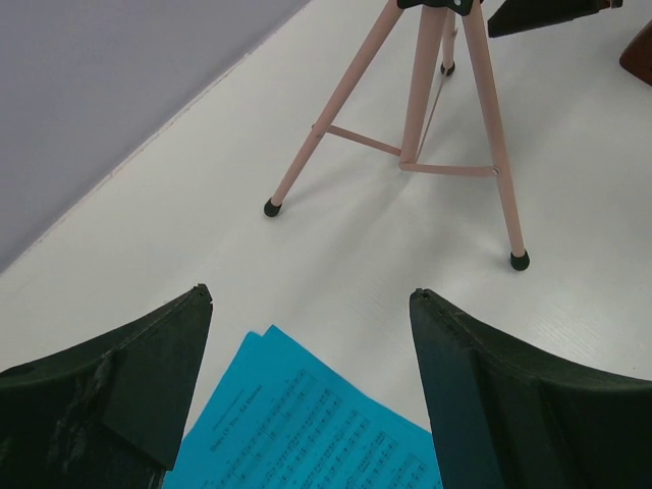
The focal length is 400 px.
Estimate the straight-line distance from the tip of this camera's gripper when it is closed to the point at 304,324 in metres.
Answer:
0.33

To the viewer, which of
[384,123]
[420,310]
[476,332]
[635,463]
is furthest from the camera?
[384,123]

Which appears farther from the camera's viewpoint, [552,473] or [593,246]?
[593,246]

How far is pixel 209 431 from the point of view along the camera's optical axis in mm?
441

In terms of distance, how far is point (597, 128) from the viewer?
52.0 centimetres

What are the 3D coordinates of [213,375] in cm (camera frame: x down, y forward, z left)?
(14.6, 46.2, 13.4)

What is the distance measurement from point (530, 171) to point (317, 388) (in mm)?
378

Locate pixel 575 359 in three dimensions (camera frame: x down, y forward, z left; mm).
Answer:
(120, 432, -270)

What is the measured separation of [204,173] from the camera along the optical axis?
0.55 meters

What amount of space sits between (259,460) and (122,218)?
359 mm

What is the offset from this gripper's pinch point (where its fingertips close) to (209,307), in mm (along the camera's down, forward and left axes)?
(4, 6, 40)

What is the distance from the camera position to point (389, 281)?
479mm

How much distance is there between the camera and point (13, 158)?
45.9 centimetres

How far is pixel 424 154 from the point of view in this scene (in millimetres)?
531

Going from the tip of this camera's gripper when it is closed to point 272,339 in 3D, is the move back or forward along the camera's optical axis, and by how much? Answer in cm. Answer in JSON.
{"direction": "forward", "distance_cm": 31.9}

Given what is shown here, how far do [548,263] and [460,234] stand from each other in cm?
10.6

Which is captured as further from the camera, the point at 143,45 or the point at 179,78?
the point at 179,78

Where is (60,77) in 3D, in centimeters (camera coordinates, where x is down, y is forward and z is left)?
(-19.3, 44.5, 30.2)

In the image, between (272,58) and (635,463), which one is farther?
(272,58)

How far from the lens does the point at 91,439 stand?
0.245 ft

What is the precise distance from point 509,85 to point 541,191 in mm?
167

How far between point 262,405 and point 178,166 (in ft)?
1.12

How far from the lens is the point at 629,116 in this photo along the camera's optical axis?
0.52m

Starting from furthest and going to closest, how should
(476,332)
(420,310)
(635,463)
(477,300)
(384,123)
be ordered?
(384,123) → (477,300) → (420,310) → (476,332) → (635,463)

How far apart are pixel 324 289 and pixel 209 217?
0.18m

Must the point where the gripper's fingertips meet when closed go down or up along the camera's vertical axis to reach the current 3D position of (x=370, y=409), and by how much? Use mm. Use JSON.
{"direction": "down", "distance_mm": 155}

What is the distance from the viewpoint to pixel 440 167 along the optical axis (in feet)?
1.68
